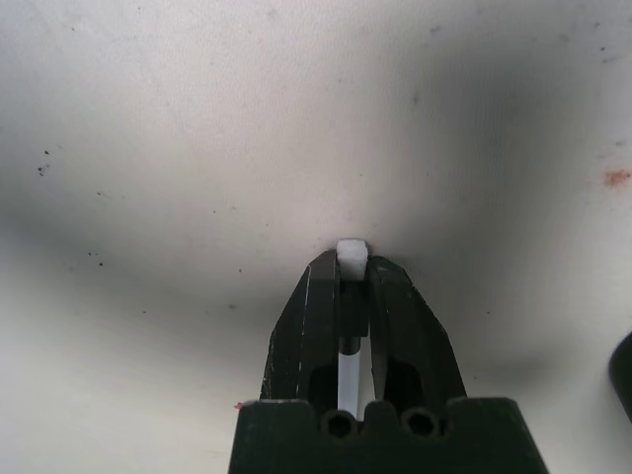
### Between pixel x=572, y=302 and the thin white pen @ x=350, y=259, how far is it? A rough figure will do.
Roughly 6 cm in a straight line.

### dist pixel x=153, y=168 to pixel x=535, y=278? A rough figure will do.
About 11 cm, straight-line.

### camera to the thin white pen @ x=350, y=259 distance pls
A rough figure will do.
That's 11 cm.

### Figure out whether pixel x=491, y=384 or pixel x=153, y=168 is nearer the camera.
Pixel x=153, y=168, it seems.

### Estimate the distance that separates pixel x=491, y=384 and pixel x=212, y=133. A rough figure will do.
They're about 12 cm apart.

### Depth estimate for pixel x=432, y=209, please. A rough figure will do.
Roughly 10 cm from the viewpoint.

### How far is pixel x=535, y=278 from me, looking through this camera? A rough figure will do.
Estimated at 10 cm.

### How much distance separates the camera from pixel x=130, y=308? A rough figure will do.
Roughly 14 cm.

